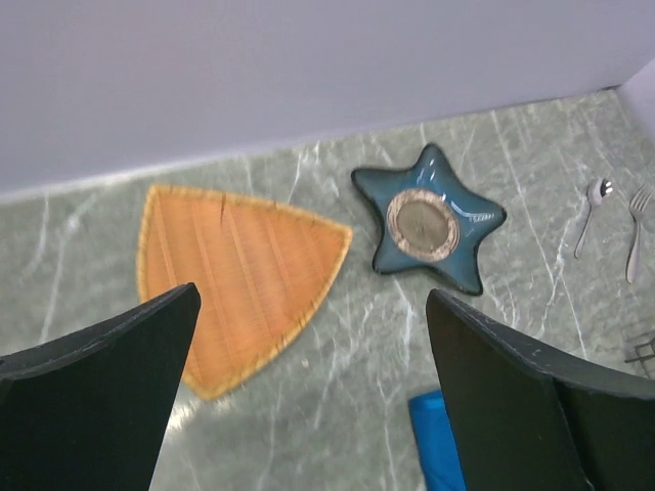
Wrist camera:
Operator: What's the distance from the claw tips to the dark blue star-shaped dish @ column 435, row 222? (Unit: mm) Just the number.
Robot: 428
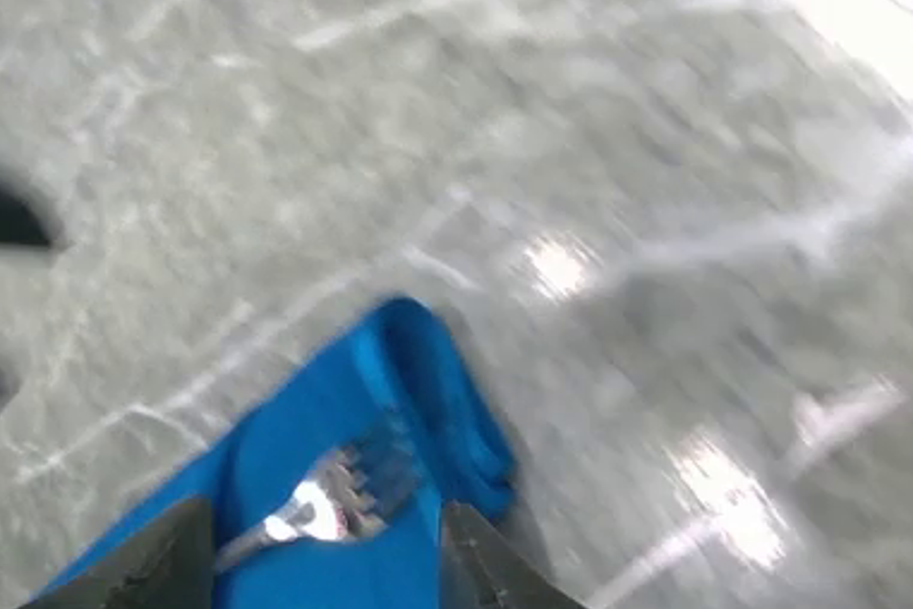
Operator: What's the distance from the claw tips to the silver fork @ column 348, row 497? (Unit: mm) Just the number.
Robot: 117
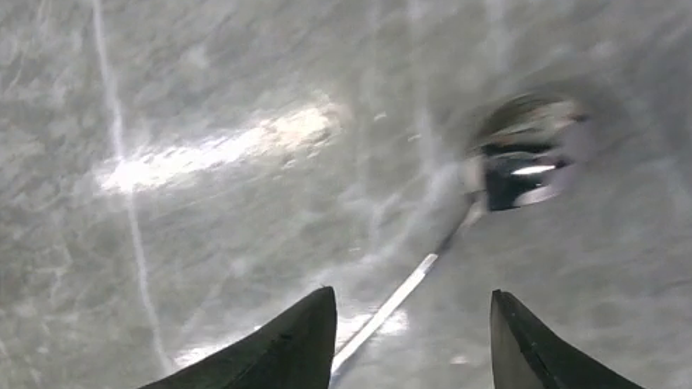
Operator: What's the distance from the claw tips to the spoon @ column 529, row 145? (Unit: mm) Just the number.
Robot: 74
